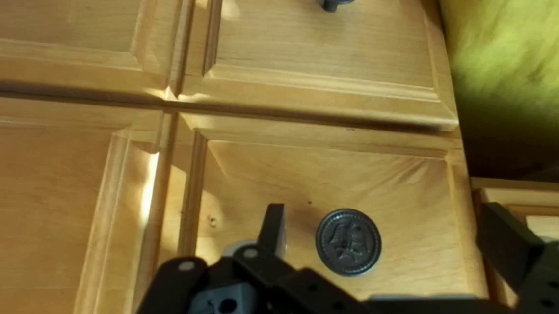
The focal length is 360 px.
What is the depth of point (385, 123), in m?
0.23
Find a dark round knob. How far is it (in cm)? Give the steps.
Pixel: (348, 242)
Edge pixels: (348, 208), (348, 276)
Span in pixels = 276 - 208 = 68 px
Physical span ~ 3.1 cm
Depth = focal length * physical span / span in pixels = 360 * 3.1 / 68 = 16.4 cm
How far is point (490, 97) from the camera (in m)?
0.30
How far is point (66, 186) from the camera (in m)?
0.17
